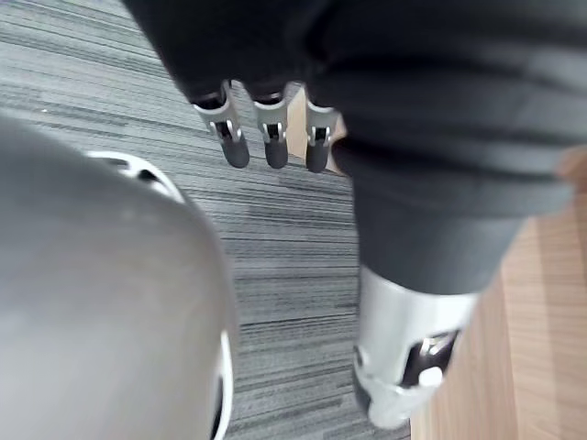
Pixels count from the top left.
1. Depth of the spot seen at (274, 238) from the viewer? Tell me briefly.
Roughly 63.4 centimetres.
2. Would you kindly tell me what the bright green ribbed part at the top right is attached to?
The ribbed part is black, not green; it joins a white-tipped piece.
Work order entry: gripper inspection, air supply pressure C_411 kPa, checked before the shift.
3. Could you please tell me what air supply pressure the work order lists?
The work order lists an air supply pressure of C_411 kPa.
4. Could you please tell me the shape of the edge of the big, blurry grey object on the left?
Its edge is smoothly curved and rounded.
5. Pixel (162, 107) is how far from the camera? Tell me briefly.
Around 56.5 centimetres.
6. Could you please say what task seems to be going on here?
Unclear, perhaps reaching toward an object
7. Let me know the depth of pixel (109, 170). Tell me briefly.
That's 8.0 centimetres.
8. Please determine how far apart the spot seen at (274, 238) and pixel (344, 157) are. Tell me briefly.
Somewhere around 57.4 centimetres.
